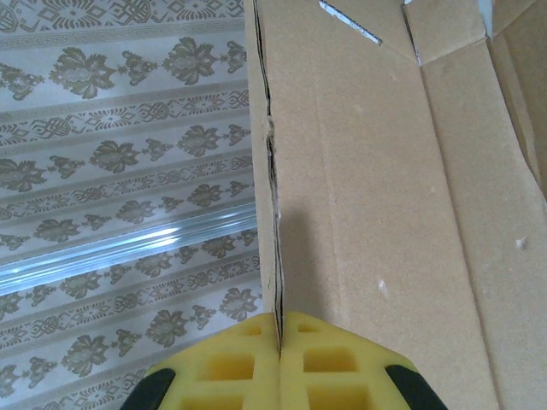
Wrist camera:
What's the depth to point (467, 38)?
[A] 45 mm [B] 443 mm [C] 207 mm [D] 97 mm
[C]
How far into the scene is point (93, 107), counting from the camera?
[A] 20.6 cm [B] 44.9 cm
[B]
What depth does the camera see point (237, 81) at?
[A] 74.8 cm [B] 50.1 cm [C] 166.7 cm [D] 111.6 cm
[B]
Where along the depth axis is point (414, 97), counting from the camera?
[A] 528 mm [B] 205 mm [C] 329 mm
[B]
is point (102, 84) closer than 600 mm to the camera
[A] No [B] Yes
[B]
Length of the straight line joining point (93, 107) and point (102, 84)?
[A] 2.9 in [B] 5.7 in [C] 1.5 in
[C]
